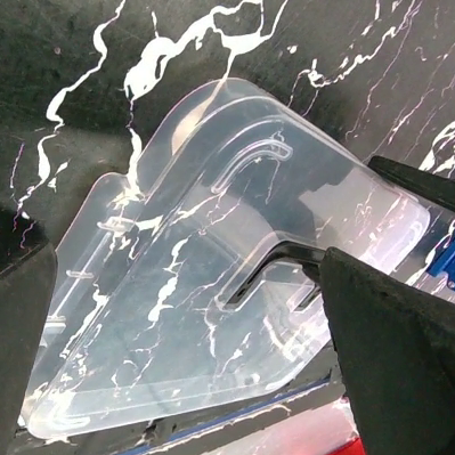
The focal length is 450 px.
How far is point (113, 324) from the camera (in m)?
0.203
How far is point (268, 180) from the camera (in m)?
0.199
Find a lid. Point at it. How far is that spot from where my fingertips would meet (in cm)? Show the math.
Where the fingertips would meet: pixel (184, 251), depth ≈ 14.9 cm
Lid: pixel (146, 340), depth ≈ 22.6 cm
Forward = object depth - fingertip depth = 22.6 - 14.9 = 7.7 cm
Right of the fingertips ≈ -2.0 cm
Down from the fingertips ≈ 5.5 cm
Straight-line distance = √(forward² + right² + down²) = √(7.7² + (-2.0)² + 5.5²) = 9.7 cm
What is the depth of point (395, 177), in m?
0.201
